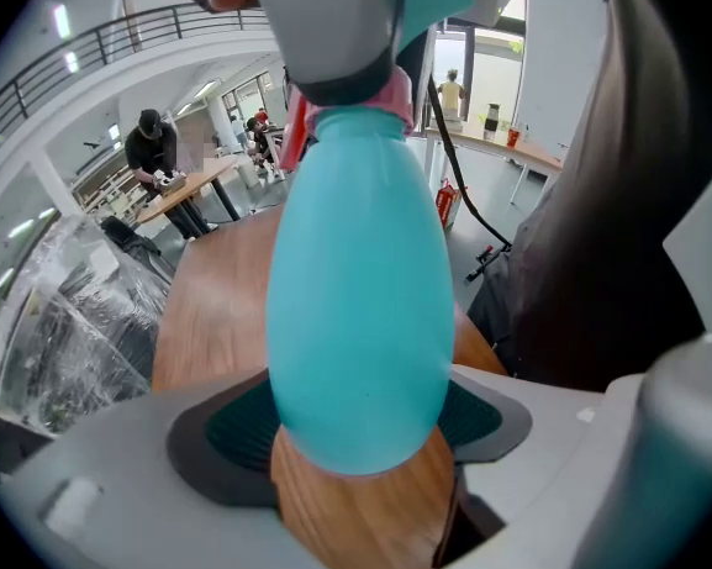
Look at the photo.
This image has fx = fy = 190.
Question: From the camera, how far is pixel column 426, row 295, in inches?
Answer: Approximately 2.7 inches.

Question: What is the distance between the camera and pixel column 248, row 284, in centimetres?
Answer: Close to 34.7 centimetres.

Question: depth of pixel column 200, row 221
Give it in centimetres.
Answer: It's 145.8 centimetres away.

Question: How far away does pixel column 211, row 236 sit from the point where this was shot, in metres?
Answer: It's about 0.485 metres away.

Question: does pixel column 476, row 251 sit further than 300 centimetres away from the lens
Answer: no

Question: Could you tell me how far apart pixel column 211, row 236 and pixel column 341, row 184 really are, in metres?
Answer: About 0.621 metres.

